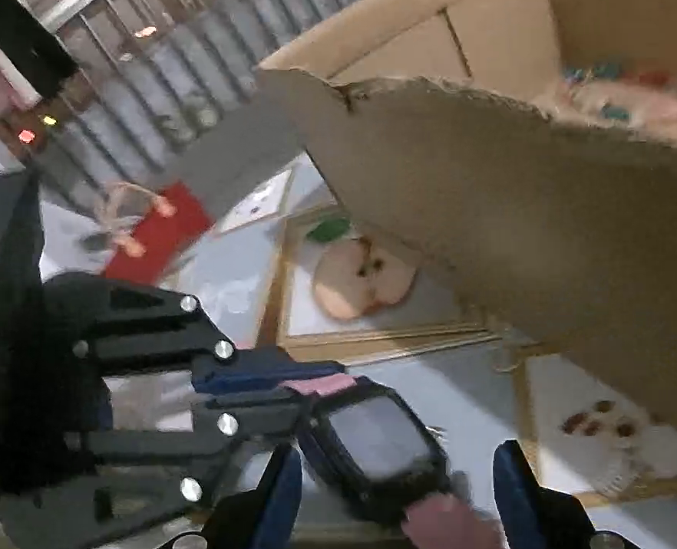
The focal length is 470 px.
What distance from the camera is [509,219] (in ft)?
0.341

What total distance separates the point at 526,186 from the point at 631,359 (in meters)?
0.056

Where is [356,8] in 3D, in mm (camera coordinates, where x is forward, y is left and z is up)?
(164, -4, 105)

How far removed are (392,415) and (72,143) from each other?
2645mm

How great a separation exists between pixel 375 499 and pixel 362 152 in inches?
4.02

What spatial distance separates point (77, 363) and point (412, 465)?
115mm

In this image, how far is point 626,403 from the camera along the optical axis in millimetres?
121

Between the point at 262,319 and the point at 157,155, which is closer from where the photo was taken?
the point at 262,319

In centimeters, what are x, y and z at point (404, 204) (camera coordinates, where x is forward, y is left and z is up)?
(15.1, -2.1, 2.3)

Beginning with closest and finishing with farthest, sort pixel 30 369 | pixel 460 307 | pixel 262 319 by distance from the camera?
pixel 30 369 < pixel 460 307 < pixel 262 319

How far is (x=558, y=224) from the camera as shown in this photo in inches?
3.46

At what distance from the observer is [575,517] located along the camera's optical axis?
0.074 m

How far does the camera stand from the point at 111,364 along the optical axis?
151 mm

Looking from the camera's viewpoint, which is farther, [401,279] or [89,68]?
[89,68]

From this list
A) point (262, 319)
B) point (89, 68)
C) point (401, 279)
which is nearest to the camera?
point (401, 279)

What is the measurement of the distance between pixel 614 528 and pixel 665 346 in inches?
2.25

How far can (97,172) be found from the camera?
2.329 meters

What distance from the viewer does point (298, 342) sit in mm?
210

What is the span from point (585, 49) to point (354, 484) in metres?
0.271

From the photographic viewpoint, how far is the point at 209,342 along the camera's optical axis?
172 mm

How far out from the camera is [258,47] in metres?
2.291

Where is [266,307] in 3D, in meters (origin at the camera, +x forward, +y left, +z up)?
(0.238, 0.037, -0.016)

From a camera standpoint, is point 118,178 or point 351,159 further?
point 118,178
